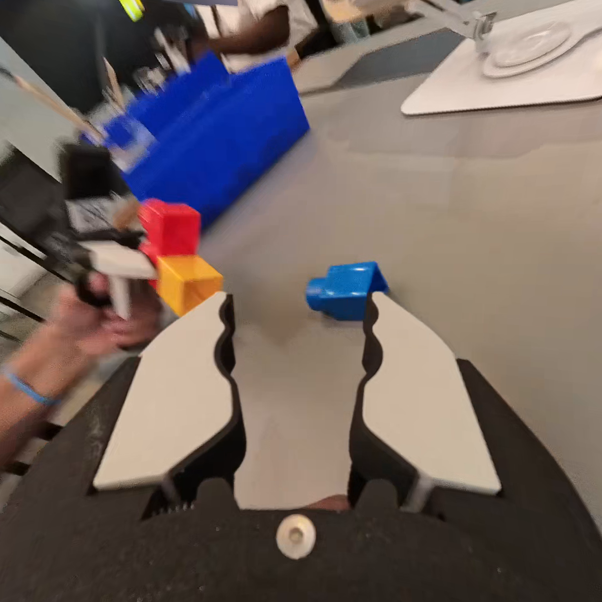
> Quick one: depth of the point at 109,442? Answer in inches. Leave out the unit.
2.6
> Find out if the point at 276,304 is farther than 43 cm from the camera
no
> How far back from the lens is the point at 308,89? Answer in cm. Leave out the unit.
68.0
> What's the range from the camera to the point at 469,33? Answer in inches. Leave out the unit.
14.8
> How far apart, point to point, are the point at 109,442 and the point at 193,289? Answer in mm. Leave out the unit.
164
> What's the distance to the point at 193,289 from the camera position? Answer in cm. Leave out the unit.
22.1
